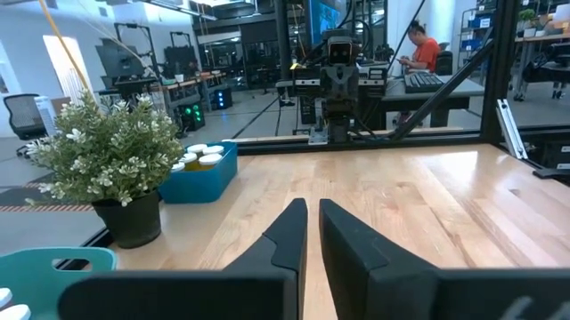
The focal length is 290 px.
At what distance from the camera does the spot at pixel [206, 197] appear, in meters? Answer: 0.536 m
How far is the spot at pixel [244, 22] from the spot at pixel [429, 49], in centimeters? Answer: 269.9 cm
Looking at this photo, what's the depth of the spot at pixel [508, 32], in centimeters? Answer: 60.7 cm
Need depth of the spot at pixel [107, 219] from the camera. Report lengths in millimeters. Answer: 394 mm
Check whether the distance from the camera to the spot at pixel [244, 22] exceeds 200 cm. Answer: yep
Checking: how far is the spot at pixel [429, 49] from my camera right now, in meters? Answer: 2.872 m
